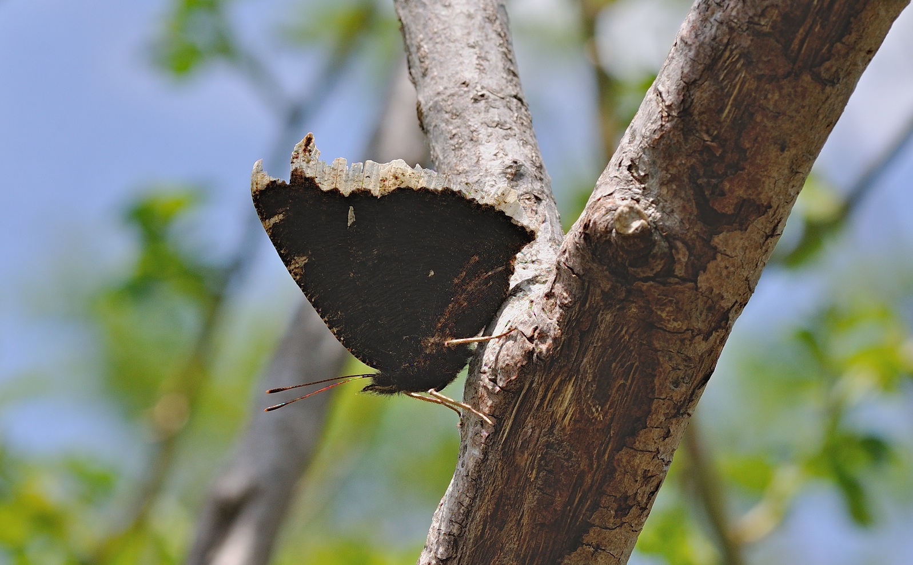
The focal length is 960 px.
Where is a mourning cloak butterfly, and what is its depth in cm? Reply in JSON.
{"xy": [394, 260], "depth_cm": 14.3}
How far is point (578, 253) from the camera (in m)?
0.12
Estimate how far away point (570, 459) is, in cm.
12.2
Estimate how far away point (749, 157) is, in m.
0.11
